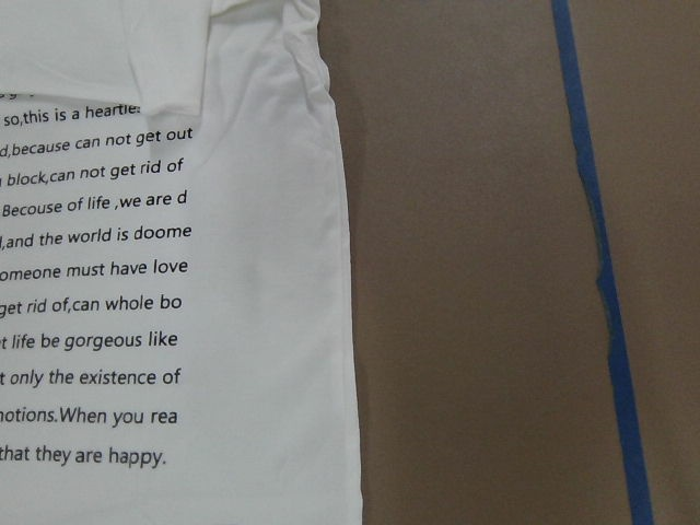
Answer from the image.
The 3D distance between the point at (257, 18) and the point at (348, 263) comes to 7.2 inches.
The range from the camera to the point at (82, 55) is 14.2 inches.
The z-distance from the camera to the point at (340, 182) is 12.1 inches.
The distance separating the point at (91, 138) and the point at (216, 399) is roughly 7.8 inches.
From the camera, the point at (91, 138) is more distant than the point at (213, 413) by 2.1 inches.
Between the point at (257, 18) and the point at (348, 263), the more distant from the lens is the point at (257, 18).
